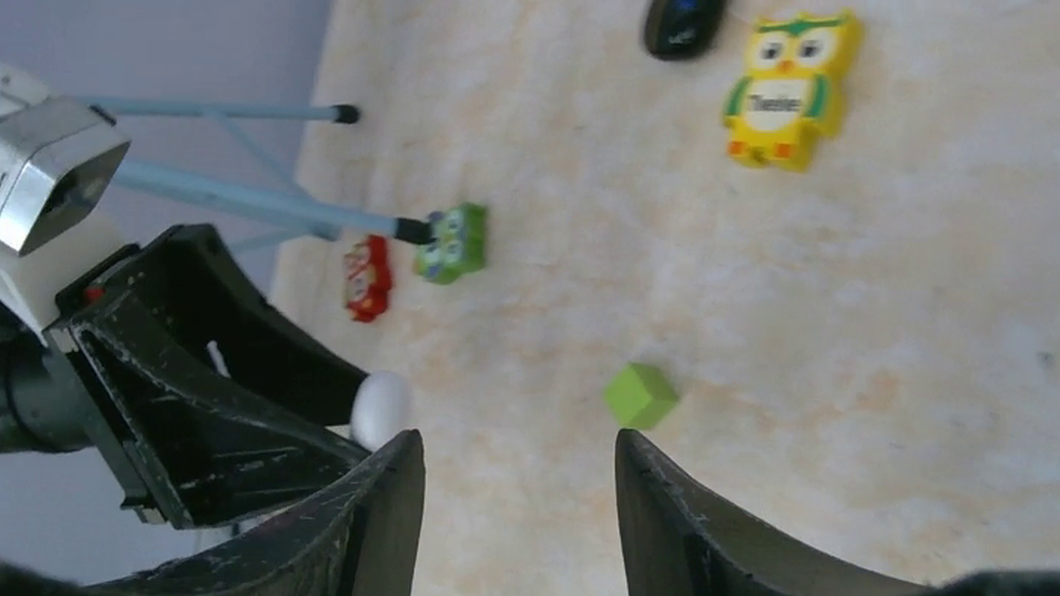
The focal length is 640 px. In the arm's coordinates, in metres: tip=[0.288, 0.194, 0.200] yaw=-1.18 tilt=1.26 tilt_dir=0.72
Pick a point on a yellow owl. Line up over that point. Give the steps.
Yellow owl: pixel (782, 108)
Going straight down, the gripper lands at: (833, 477)
Offset right in the picture ≈ 0.006 m, after correcting for the viewing angle (in raw pixels, the point is left of the landing spot)
Offset up in the picture ≈ 0.167 m
Picture right, in the arm's axes = (cos(yaw), sin(yaw)) = (cos(-1.18), sin(-1.18)) = (0.381, -0.925)
Picture up, in the arm's axes = (-sin(yaw), cos(yaw)) = (0.925, 0.381)
Move = offset right × picture right + offset up × picture up = 0.006 × (0.381, -0.925) + 0.167 × (0.925, 0.381) = (0.157, 0.058) m
New position = tip + move = (0.288, 0.194) + (0.157, 0.058) = (0.445, 0.252) m
Distance to move = √(0.157² + 0.058²) = 0.167 m
Already lined up (within 0.02 m)? 0.167 ≥ 0.02, so no
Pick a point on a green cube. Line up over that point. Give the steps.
Green cube: pixel (643, 400)
Going straight down, the gripper lands at: (833, 477)
Offset right in the picture ≈ -0.079 m
Offset up in the picture ≈ 0.041 m
Picture right, in the arm's axes = (cos(yaw), sin(yaw)) = (cos(-1.18), sin(-1.18)) = (0.381, -0.925)
Picture up, in the arm's axes = (-sin(yaw), cos(yaw)) = (0.925, 0.381)
Move = offset right × picture right + offset up × picture up = -0.079 × (0.381, -0.925) + 0.041 × (0.925, 0.381) = (0.008, 0.089) m
New position = tip + move = (0.288, 0.194) + (0.008, 0.089) = (0.296, 0.283) m
Distance to move = √(0.008² + 0.089²) = 0.089 m
Already lined up (within 0.02 m)? 0.089 ≥ 0.02, so no
